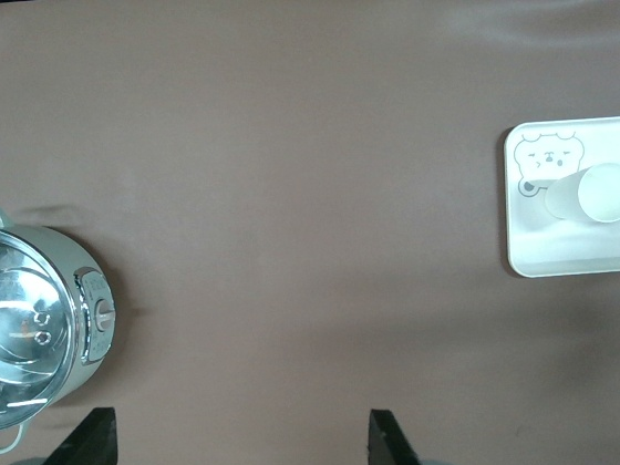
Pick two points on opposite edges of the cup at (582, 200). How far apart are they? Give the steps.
Physical size ≈ 6.4 cm
Edge pixels: (582, 171), (582, 220)
Apparent size = 220 - 171 = 49 px
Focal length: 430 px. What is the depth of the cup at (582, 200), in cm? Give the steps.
Depth = focal length · physical size / apparent size = 430 · 6.4 / 49 = 56.2 cm
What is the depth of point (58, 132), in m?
0.610
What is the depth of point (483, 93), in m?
0.614
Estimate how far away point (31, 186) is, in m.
0.614
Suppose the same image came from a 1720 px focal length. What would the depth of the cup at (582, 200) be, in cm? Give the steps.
Depth = focal length · physical size / apparent size = 1720 · 6.4 / 49 = 224.7 cm
